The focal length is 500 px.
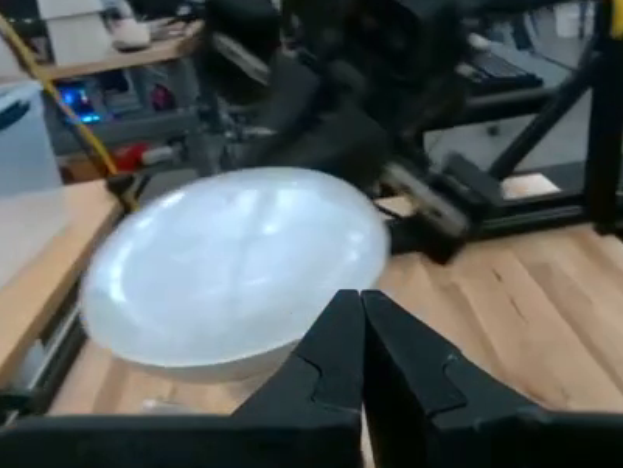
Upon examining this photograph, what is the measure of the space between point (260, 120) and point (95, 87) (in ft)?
10.432

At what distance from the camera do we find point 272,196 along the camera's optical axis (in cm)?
16.0

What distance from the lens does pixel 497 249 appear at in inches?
27.25

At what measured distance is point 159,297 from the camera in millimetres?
135

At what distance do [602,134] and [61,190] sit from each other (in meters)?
0.899

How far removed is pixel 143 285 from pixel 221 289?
23 millimetres

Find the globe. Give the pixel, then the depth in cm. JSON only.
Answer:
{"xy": [233, 258], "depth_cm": 14.3}

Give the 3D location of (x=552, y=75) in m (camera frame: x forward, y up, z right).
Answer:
(1.143, 0.367, 0.558)

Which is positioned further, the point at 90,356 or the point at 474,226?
the point at 90,356

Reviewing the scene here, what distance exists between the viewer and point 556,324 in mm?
549

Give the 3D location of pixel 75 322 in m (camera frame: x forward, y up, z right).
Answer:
(0.678, -0.118, -0.316)

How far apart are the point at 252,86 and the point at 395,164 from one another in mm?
97

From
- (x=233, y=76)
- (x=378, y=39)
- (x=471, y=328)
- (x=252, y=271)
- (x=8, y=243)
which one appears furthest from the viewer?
(x=8, y=243)

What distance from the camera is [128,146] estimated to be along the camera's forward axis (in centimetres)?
238.2

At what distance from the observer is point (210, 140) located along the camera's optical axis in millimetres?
2499

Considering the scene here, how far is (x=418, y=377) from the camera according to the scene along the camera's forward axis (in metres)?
0.068

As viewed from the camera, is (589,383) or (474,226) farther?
(589,383)

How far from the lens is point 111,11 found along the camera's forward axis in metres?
2.215
